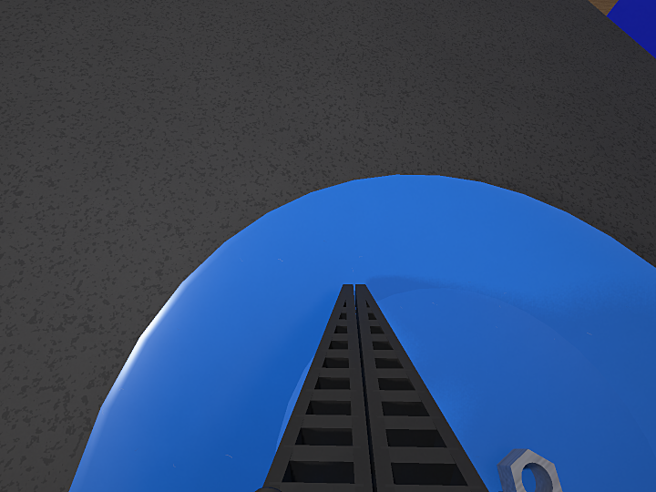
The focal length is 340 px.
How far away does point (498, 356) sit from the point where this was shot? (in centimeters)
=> 14.0 cm.
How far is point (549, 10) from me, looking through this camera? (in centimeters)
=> 31.9 cm.
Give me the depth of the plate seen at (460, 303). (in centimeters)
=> 15.0 cm.
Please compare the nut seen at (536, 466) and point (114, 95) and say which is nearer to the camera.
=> The nut seen at (536, 466).
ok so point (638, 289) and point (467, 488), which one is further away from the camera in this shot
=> Point (638, 289).
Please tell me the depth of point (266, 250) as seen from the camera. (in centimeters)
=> 13.6 cm.
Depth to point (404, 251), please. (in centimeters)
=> 15.3 cm.
